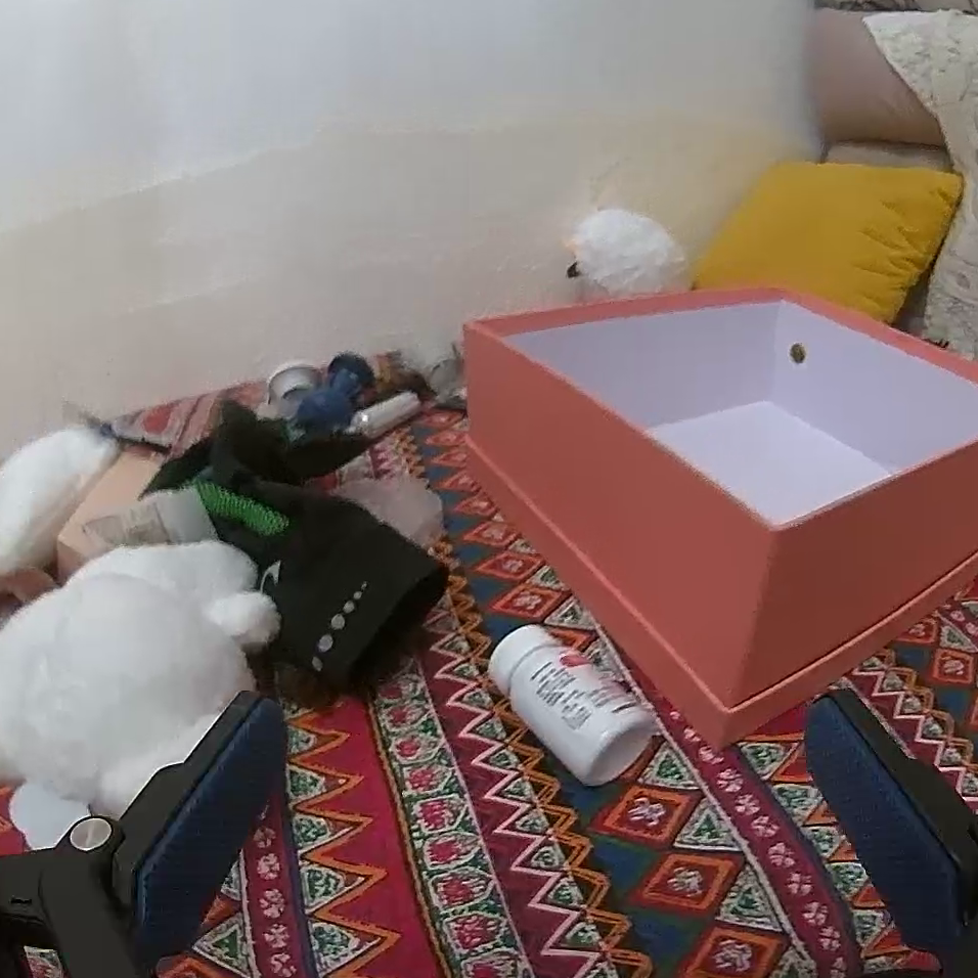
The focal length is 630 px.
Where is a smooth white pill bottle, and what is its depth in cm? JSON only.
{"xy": [572, 704], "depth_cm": 27.6}
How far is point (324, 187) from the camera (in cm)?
77.7
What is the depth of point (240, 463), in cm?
38.5
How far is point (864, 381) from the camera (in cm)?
55.1
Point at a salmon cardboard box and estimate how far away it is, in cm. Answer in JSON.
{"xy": [664, 530], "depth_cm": 29.4}
